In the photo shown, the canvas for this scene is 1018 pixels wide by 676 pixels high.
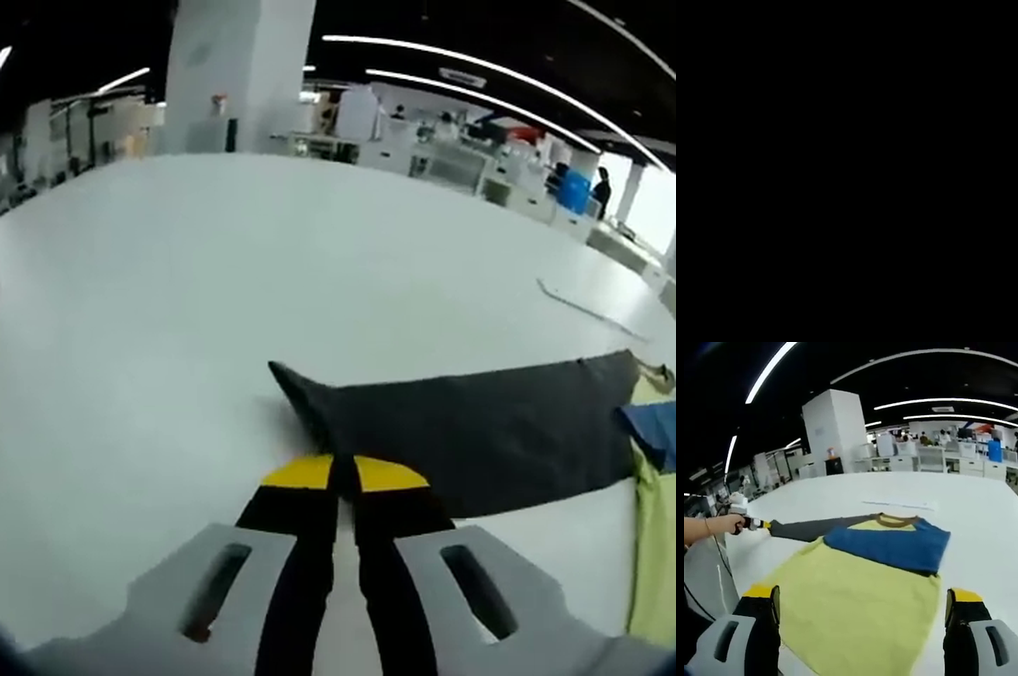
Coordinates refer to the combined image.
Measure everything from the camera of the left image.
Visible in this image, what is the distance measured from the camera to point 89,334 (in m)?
0.220

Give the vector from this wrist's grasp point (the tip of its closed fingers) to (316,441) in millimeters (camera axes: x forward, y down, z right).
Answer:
(45, 13, -13)

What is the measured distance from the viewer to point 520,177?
167.3 centimetres

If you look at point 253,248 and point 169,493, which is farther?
point 253,248

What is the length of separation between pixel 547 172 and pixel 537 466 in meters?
2.396

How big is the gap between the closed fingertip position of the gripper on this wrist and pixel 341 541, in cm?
5.8

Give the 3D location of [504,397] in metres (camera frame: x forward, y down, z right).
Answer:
(0.200, 0.046, 0.127)

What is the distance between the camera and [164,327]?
9.44 inches

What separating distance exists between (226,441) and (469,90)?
674.9 cm

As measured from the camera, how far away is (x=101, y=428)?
15.3 cm

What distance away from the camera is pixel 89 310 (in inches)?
9.72

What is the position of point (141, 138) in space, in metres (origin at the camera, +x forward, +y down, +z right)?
(2.269, -2.237, -2.246)

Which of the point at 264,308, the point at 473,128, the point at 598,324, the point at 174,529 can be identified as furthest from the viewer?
the point at 473,128

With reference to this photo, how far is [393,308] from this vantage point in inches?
11.39

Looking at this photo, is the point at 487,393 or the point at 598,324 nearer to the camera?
the point at 487,393

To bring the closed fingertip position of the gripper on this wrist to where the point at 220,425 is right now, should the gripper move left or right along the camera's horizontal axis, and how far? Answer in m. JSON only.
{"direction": "left", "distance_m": 0.076}

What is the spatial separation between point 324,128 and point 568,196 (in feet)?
6.958

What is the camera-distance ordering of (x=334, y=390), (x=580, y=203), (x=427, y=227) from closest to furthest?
1. (x=334, y=390)
2. (x=427, y=227)
3. (x=580, y=203)

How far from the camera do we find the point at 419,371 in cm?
22.8

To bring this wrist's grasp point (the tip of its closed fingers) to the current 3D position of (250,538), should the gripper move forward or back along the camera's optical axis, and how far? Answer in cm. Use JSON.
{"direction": "back", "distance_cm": 6.6}

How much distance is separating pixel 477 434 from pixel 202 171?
89.3cm

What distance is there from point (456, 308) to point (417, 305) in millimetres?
47

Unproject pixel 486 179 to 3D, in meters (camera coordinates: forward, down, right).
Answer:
(1.819, -1.186, 1.112)

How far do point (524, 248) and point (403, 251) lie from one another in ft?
1.059

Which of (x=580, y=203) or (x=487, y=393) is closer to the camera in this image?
(x=487, y=393)

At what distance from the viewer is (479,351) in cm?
25.3

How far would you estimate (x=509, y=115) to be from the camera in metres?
3.983
